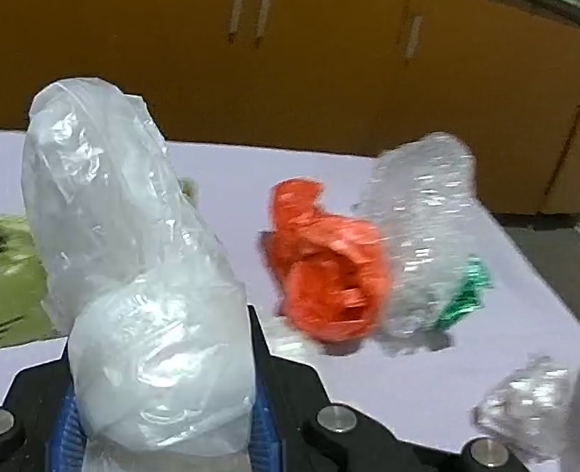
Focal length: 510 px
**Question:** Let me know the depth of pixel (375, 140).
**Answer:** 131.4 cm from the camera.

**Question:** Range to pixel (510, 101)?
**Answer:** I'd say 138.3 cm.

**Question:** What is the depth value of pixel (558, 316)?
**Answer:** Roughly 39.6 cm from the viewpoint.

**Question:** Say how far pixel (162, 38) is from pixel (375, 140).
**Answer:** It comes to 60.7 cm.

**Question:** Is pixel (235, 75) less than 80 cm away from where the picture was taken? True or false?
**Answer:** False

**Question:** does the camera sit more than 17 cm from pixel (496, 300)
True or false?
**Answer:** True

